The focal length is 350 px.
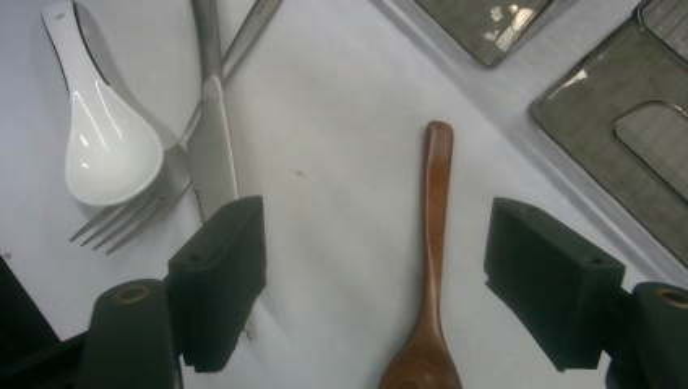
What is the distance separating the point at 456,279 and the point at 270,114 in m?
0.133

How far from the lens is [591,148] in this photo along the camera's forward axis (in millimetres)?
196

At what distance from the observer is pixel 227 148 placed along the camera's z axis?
170 mm

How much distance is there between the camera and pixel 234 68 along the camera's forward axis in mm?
199

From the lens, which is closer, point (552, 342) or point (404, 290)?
point (552, 342)

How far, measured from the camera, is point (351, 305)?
0.172m

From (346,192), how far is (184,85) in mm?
107

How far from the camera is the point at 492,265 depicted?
0.319 ft

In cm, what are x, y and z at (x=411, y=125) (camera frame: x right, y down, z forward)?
(3.9, -4.0, 20.4)

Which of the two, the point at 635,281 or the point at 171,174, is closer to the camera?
the point at 171,174

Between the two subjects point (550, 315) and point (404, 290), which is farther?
point (404, 290)

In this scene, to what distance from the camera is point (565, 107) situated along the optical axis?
193 mm

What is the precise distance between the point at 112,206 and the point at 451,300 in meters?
0.167

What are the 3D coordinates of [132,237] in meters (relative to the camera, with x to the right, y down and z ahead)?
(-0.096, 0.019, 0.159)

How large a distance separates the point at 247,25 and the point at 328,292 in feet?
0.525

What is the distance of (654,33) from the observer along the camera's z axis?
0.144m

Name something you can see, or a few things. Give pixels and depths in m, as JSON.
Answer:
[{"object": "wooden spoon", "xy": [430, 268], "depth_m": 0.173}]

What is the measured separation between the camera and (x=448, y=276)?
0.182 m
